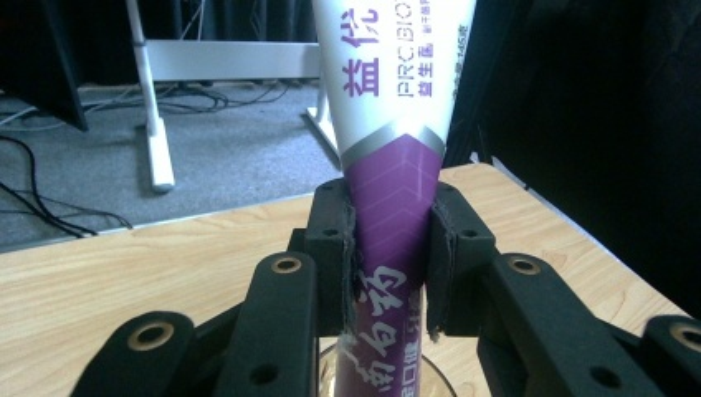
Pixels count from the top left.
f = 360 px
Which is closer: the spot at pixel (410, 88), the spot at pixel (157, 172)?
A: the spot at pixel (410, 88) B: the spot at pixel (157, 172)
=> A: the spot at pixel (410, 88)
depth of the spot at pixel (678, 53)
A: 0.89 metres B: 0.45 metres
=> A: 0.89 metres
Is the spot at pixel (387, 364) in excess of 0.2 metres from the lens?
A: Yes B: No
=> B: No
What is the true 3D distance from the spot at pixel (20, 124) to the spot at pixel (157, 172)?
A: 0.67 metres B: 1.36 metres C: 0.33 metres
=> A: 0.67 metres
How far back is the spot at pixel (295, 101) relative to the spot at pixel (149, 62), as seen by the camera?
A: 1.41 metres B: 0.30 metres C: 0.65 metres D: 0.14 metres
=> C: 0.65 metres
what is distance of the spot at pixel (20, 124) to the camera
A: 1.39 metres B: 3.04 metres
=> A: 1.39 metres
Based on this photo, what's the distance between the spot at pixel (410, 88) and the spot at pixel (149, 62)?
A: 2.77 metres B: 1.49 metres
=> B: 1.49 metres
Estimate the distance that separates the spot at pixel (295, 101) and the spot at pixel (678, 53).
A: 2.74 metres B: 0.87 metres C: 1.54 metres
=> C: 1.54 metres
